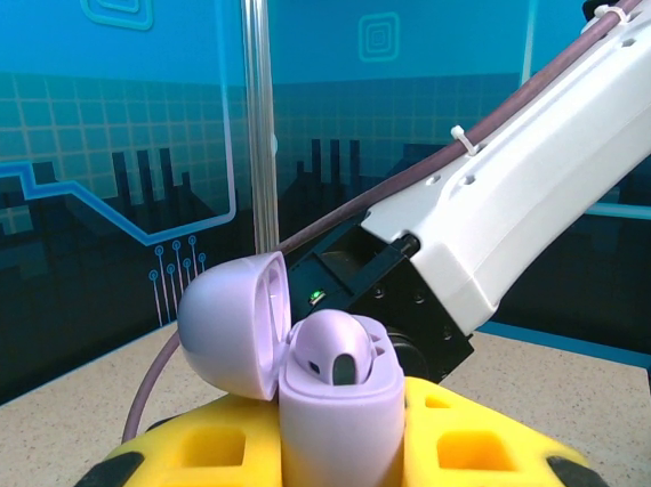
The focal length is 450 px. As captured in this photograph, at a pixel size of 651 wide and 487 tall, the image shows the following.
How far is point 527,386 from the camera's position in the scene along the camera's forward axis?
1.869 feet

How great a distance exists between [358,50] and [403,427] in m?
0.80

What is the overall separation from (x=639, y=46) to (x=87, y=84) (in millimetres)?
664

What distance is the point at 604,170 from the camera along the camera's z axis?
0.19 meters

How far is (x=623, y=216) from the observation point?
0.63 m

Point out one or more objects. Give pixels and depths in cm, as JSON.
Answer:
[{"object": "lavender charging case", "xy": [344, 428], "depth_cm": 6.2}]

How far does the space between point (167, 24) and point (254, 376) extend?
79.7 cm

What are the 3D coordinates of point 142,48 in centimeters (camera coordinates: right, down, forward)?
(-28.5, -30.4, 69.5)

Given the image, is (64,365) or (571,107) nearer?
(571,107)

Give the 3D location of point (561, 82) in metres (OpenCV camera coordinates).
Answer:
(0.104, -0.071, 0.192)

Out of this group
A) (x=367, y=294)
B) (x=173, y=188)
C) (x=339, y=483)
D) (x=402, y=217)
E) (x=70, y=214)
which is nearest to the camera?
(x=339, y=483)

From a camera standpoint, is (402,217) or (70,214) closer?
(402,217)

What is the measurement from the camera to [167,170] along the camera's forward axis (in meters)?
0.77

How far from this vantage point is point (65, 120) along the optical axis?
2.014 feet

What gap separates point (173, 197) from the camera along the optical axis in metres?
0.78

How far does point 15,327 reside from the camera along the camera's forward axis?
0.59m

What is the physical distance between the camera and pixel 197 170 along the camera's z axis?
2.682 feet

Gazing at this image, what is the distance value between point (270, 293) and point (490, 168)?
0.13 m
